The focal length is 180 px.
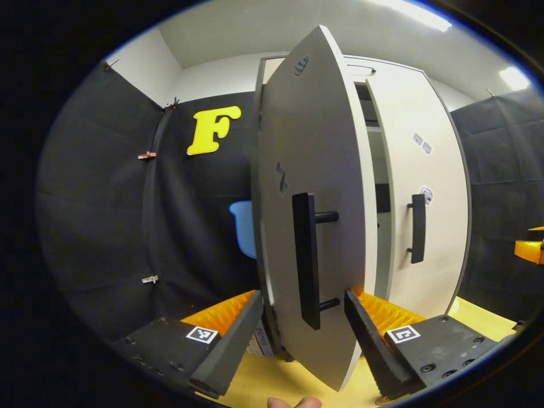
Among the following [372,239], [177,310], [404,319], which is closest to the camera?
[404,319]

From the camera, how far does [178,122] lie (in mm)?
866

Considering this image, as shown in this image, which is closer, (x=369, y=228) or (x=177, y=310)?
(x=369, y=228)

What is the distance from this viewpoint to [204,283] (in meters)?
0.833

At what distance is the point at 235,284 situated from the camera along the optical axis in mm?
841

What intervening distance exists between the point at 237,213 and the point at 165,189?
42.9cm

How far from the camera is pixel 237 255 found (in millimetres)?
848

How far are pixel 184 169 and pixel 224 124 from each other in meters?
0.338

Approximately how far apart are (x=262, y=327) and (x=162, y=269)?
2.163ft

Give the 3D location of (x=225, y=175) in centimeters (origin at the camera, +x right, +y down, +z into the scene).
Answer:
(-23.2, -15.4, 86.1)

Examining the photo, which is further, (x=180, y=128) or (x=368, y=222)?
(x=180, y=128)

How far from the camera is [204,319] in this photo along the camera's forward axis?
89 millimetres

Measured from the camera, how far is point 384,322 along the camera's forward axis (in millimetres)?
69

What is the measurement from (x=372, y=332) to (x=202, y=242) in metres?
0.894

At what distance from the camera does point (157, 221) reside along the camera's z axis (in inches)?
32.24

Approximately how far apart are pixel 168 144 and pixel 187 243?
61.5cm

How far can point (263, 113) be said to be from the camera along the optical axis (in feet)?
1.213

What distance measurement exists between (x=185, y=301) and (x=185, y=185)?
717mm

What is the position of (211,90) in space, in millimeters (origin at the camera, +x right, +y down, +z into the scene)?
(-421, -790, 884)

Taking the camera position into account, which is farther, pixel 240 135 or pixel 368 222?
pixel 240 135

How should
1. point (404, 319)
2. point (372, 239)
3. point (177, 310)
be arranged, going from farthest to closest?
point (177, 310)
point (372, 239)
point (404, 319)

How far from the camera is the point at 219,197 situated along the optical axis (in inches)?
33.80

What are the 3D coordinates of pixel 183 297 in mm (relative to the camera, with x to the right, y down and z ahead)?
(-524, 578, 802)
